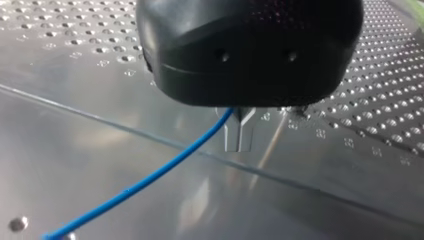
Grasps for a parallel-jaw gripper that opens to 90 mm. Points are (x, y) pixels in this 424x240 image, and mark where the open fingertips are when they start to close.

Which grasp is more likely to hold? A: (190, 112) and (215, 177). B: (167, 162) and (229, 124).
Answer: B

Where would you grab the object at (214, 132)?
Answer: [[151, 175], [224, 128]]

